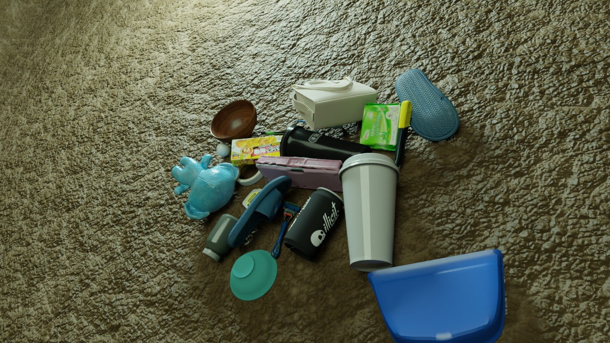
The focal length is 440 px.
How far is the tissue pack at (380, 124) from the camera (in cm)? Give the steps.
Opposite edges: (382, 104), (377, 149)
True size across the view ≈ 10.8 cm
Size in pixels = √((382 − 377)² + (149 − 104)²) = 45 px
Depth = focal length × true size / size in pixels = 440 × 10.8 / 45 = 105.6 cm
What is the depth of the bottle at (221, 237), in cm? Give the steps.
Opposite edges: (235, 217), (209, 257)
True size across the view ≈ 11.5 cm
Size in pixels = √((235 − 209)² + (257 − 217)²) = 48 px
Depth = focal length × true size / size in pixels = 440 × 11.5 / 48 = 105.4 cm
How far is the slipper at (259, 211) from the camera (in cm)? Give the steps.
Opposite edges: (287, 176), (234, 248)
True size across the view ≈ 21.1 cm
Size in pixels = √((287 − 234)² + (248 − 176)²) = 89 px
Depth = focal length × true size / size in pixels = 440 × 21.1 / 89 = 104.3 cm
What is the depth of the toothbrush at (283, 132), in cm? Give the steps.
Opposite edges: (261, 133), (319, 131)
True size across the view ≈ 15.9 cm
Size in pixels = √((319 − 261)² + (133 − 131)²) = 58 px
Depth = focal length × true size / size in pixels = 440 × 15.9 / 58 = 120.6 cm
